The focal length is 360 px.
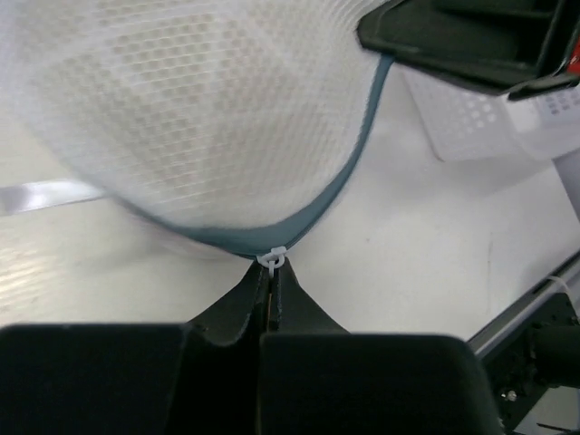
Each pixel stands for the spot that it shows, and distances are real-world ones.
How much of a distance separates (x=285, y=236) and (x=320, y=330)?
0.054 m

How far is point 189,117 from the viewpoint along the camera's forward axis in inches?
4.74

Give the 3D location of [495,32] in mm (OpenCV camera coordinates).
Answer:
(94, -85, 159)

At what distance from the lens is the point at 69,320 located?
0.216 m

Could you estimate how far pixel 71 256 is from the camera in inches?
8.81

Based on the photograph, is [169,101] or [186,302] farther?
[186,302]

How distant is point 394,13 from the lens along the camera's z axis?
0.162 meters

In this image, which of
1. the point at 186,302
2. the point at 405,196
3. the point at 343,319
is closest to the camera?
the point at 186,302

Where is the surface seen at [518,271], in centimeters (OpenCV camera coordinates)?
(28.4, 6.4, 43.3)

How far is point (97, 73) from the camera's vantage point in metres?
0.117

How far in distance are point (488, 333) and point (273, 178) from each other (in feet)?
1.181

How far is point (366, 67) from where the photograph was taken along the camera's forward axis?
0.483ft

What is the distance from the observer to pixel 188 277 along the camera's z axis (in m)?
0.254

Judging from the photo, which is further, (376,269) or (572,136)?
(572,136)

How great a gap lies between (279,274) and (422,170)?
12.68 inches

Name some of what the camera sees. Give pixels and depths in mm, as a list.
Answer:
- basket [453, 122]: 360 mm

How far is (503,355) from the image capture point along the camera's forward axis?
0.368 m

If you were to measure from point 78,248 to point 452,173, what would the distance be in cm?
38.7
